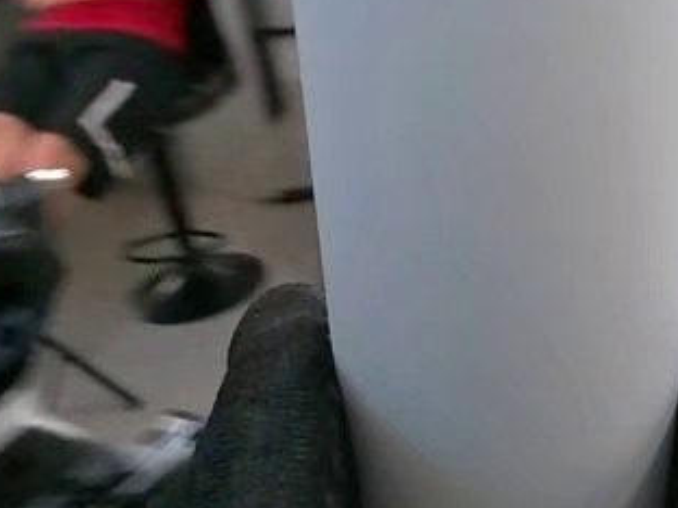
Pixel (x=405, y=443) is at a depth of 0.07 m.
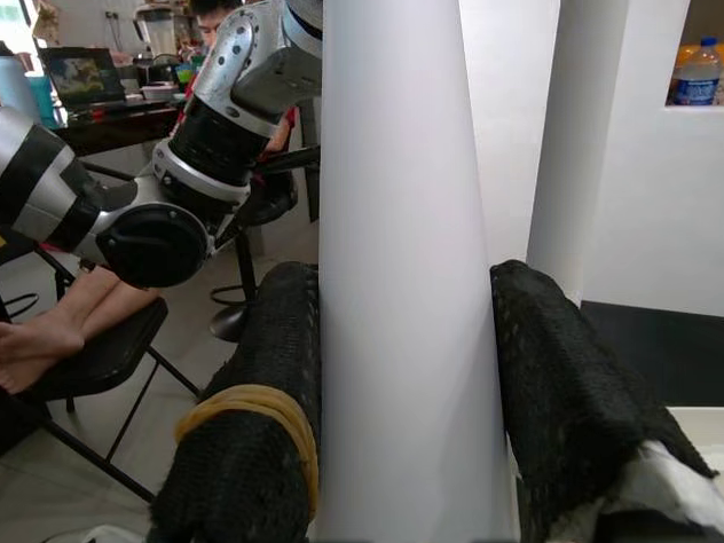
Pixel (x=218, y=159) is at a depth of 0.33 m.
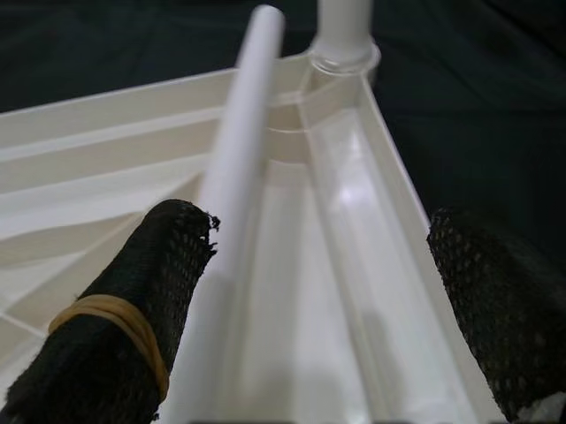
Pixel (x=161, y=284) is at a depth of 0.07 m.
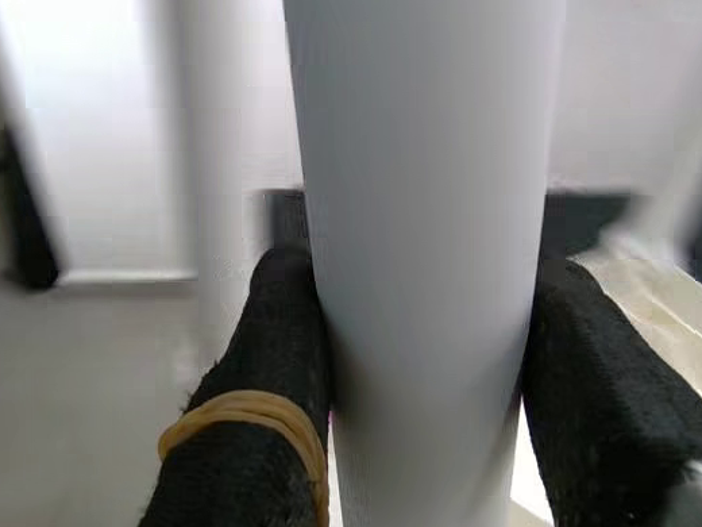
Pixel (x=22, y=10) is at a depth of 0.85 m.
